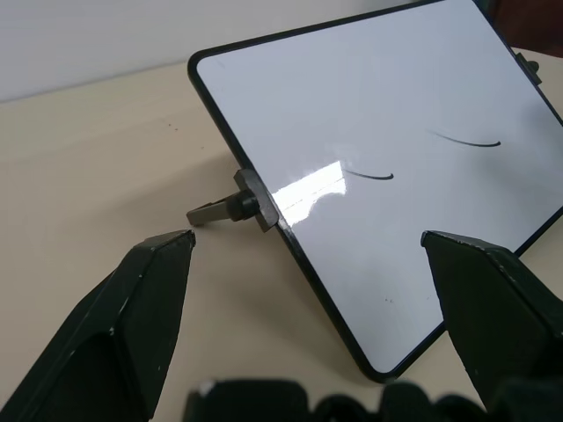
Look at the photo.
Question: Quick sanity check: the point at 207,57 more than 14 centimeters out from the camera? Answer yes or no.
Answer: yes

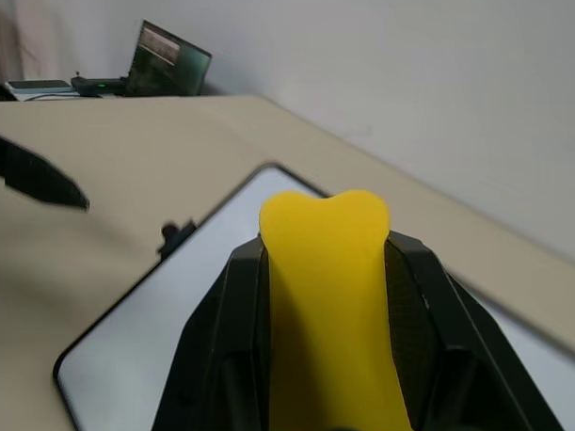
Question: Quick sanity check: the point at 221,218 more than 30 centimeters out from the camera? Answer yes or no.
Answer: no

